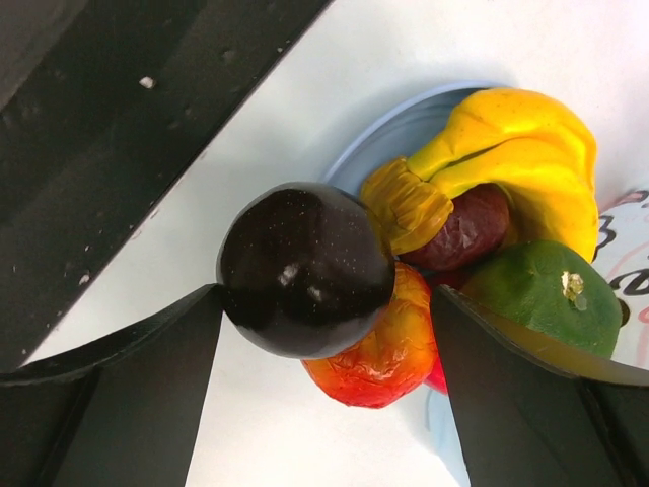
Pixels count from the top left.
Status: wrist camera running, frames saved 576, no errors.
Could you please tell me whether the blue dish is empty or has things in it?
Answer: It has things in it
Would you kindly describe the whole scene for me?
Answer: A light blue dish on a white surface holds a pile of fruit, including yellow bananas, a green fruit, a dark red one and a red-orange one. A shiny, near-black round fruit sits at the front of the pile, between two dark gripper fingers. A black strip crosses the upper left corner, and some dark handwriting is visible at the right edge.
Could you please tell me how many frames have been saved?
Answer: 576 frames
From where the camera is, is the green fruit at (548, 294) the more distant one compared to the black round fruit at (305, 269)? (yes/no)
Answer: yes
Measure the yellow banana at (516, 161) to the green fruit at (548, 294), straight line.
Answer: The yellow banana at (516, 161) and the green fruit at (548, 294) sit about 5.6 centimeters from each other.
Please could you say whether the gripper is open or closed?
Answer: The gripper is open, with its two fingers spread apart.
